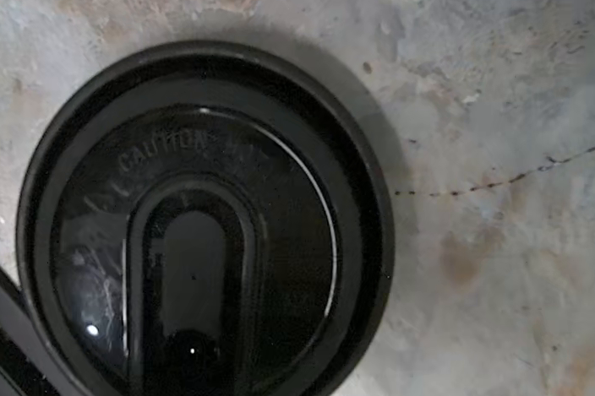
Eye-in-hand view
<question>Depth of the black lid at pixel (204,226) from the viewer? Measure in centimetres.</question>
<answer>11.9 cm</answer>
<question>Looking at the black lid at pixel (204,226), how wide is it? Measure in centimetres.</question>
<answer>8.5 cm</answer>
